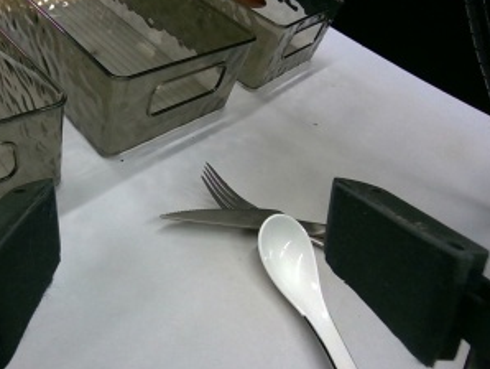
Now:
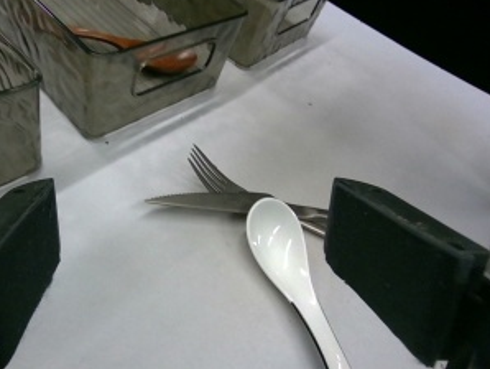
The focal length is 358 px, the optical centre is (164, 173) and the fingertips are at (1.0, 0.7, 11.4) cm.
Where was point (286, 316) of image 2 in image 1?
[299, 329]
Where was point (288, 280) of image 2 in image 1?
[300, 294]
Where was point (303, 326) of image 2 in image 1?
[316, 340]
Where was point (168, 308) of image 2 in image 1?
[183, 320]
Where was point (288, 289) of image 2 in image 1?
[300, 302]
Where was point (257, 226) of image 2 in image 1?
[268, 241]
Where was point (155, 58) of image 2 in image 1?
[169, 81]
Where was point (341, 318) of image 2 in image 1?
[353, 333]
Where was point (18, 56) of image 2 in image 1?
[44, 79]
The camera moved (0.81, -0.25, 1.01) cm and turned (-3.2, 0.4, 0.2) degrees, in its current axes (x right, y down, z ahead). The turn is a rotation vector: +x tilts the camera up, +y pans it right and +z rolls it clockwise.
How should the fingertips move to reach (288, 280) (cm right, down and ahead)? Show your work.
In image 1: (300, 294)
Lens distortion: small
Corrected for the turn = (300, 294) rotated by (3.2, -0.4, -0.2) degrees = (295, 271)
Shift in y = 271 - 280 = -9 px, too small to triangulate
Depth: about 22.6 cm
Right of the camera = (x - centre x) * depth / focal length = (288 - 164) * 22.6 / 358 = 7.8 cm
Down from the camera = (y - centre y) * depth / focal length = (280 - 173) * 22.6 / 358 = 6.8 cm
From the fingertips = (right, down, depth) - fingertips = (7.8, 6.8, 22.6) - (1.0, 0.7, 11.4) = (6.8, 6.1, 11.2) cm
Would closing now pinch that exact spot? no
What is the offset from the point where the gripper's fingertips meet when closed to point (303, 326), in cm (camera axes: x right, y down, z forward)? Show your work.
In image 1: (316, 340)
Lens distortion: small
Corrected for the turn = (316, 340) rotated by (3.2, -0.4, -0.2) degrees = (310, 315)
Shift in y = 315 - 326 = -11 px
Pixels from centre = 315 - 173 = 142 px
Depth = (focal length * move down - pixels from centre * move ahead) / shift = (358 * (-0.25) - 142 * 1.01) / (-11) = (-89.5 - 143.42) / (-11) = -232.92 / (-11) = 21.2 cm
Right of the camera = (x - centre x) * depth / focal length = (303 - 164) * 21.2 / 358 = 8.2 cm
Down from the camera = (y - centre y) * depth / focal length = (326 - 173) * 21.2 / 358 = 9.1 cm
From the fingertips = (right, down, depth) - fingertips = (8.2, 9.1, 21.2) - (1.0, 0.7, 11.4) = (7.2, 8.4, 9.8) cm
Would closing now pinch that exact spot? no
